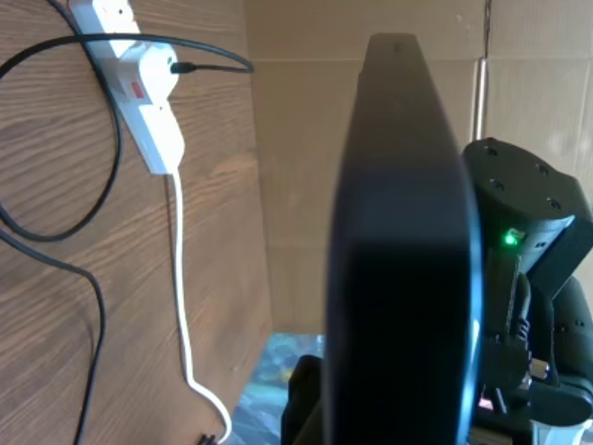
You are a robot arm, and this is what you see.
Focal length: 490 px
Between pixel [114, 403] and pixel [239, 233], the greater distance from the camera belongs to pixel [239, 233].
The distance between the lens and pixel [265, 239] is 105 centimetres.
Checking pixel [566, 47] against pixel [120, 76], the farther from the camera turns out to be pixel [566, 47].
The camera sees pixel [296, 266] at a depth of 106 centimetres.
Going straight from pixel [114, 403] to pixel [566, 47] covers 87 centimetres.
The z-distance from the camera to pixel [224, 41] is 81 centimetres.
